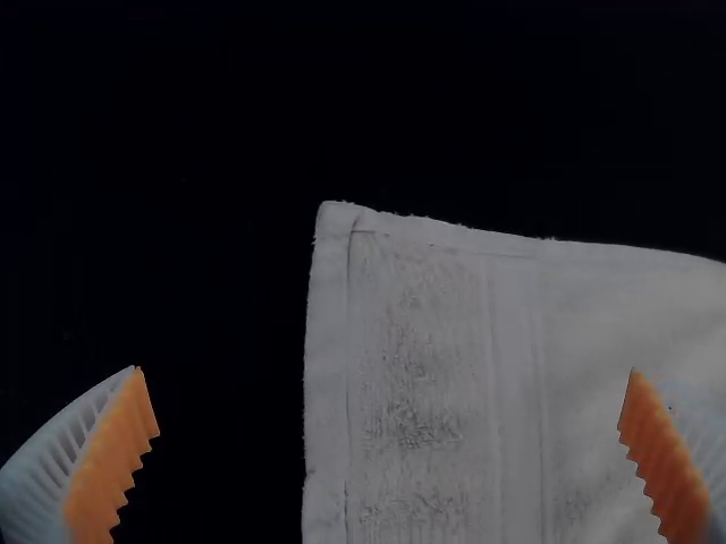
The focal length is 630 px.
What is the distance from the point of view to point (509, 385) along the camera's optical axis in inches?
8.17

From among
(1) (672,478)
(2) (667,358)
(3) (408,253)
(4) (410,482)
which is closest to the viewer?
(1) (672,478)

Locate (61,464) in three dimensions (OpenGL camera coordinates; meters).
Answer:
(-0.057, -0.031, -0.088)

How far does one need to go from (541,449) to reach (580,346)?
4.3 centimetres

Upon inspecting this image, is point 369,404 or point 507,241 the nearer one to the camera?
point 369,404

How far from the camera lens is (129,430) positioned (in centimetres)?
11.0

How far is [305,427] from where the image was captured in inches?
6.95

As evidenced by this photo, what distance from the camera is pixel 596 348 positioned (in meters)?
0.23

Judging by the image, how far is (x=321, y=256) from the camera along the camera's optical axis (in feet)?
0.65

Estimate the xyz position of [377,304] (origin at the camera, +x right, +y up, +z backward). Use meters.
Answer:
(-0.006, -0.007, -0.198)

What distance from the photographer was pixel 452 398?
0.649ft

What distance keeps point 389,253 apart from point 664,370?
0.413ft

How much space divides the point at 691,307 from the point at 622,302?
4.4 centimetres

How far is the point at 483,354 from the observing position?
20.8cm

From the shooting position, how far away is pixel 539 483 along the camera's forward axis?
0.20m

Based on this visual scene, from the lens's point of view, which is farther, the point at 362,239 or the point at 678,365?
the point at 678,365

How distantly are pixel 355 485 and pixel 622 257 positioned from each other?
146mm

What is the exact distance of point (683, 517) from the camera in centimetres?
9.1

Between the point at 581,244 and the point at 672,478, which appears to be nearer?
the point at 672,478

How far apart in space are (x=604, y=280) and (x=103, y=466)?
7.86 inches

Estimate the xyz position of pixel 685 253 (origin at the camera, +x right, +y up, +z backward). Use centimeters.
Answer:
(13.8, 1.4, -26.8)

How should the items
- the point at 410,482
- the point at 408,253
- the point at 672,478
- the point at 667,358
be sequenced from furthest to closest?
the point at 667,358
the point at 408,253
the point at 410,482
the point at 672,478

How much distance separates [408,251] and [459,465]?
73mm
